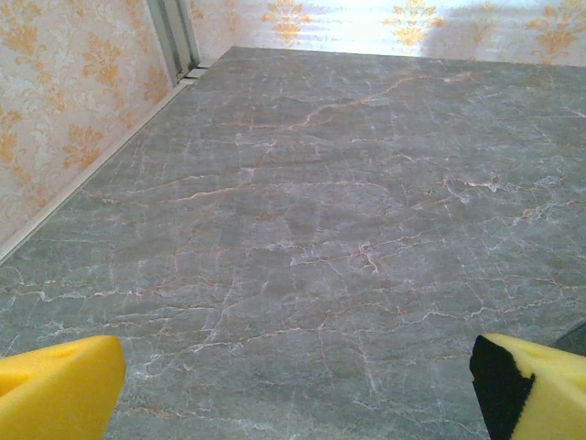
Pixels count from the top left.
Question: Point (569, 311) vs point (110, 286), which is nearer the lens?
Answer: Point (569, 311).

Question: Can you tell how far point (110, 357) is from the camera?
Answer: About 9.2 cm.

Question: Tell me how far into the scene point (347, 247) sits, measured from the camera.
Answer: About 21.9 cm.

